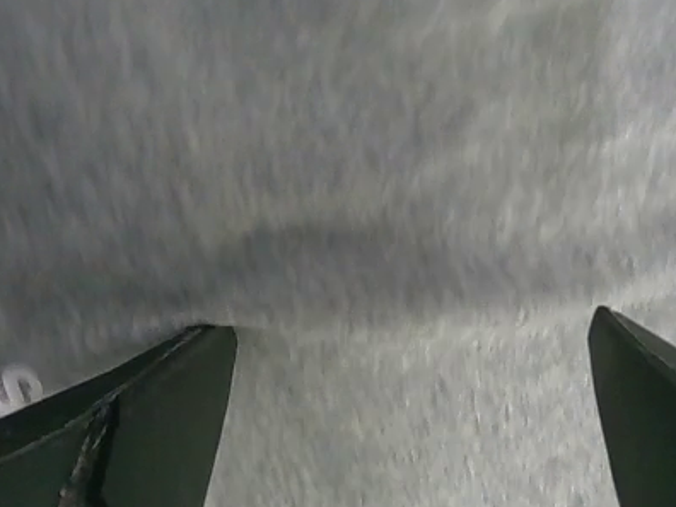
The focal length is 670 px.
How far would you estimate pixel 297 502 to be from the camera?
0.186m

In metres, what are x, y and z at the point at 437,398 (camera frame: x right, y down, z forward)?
(0.028, 0.041, 0.186)

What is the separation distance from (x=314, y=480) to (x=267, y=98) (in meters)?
0.104

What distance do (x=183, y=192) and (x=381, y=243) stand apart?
0.154 feet

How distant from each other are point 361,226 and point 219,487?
0.254 feet

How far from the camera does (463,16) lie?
143 mm

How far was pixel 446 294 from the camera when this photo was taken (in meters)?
0.172

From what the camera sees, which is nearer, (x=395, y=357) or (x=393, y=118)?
(x=393, y=118)

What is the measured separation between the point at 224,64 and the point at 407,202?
5.2 cm

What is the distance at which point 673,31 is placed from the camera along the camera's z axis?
160 mm

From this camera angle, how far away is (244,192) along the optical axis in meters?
0.146

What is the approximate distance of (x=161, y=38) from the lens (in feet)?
0.423

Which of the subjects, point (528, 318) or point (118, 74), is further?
point (528, 318)

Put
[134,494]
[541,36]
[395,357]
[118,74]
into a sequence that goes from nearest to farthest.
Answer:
[134,494]
[118,74]
[541,36]
[395,357]

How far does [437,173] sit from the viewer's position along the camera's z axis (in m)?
0.157

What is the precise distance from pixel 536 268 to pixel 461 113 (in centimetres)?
5.1

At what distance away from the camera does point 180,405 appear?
0.395ft

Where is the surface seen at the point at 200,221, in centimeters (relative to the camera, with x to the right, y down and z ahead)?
(-2.9, -0.7, 14.6)

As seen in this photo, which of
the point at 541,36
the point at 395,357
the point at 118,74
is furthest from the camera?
the point at 395,357

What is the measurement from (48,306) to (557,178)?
121 mm

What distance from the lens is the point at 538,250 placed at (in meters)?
0.175

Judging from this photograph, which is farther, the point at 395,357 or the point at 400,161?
the point at 395,357

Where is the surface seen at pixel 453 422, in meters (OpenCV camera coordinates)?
(0.033, 0.049, 0.191)
